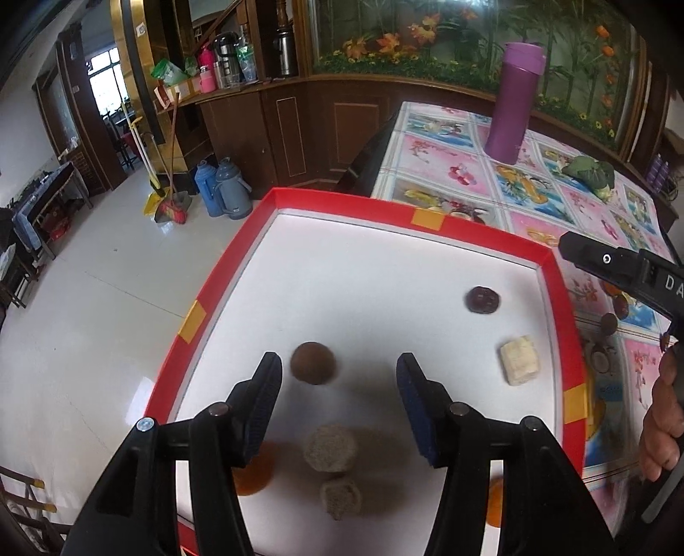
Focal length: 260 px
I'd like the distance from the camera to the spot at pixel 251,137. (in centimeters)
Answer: approximately 121.3 centimetres
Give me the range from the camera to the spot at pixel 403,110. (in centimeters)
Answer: approximately 45.4 centimetres
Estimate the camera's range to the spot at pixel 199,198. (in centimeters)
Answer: approximately 169.9 centimetres
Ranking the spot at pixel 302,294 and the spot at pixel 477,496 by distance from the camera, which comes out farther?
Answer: the spot at pixel 302,294
